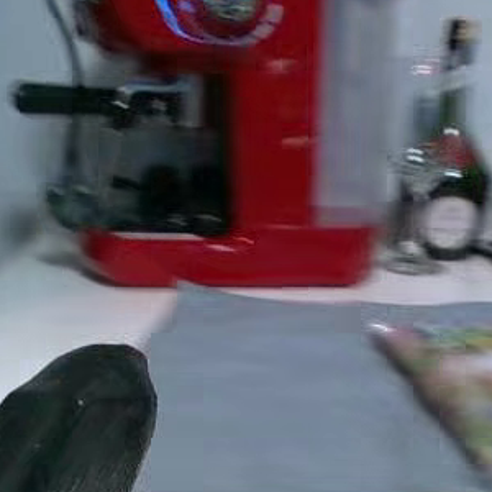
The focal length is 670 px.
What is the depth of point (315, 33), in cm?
51.6
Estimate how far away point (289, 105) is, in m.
0.530
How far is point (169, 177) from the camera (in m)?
0.701
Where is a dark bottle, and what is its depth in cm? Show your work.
Position in the image: (451, 217)
Opposite edges: (447, 260), (475, 25)
Size in pixels = sqrt((475 - 447)^2 + (260 - 25)^2) = 237 px
Physical size: about 23.3 cm
Distance = focal length * physical size / size in pixels = 670 * 23.3 / 237 = 65.9 cm
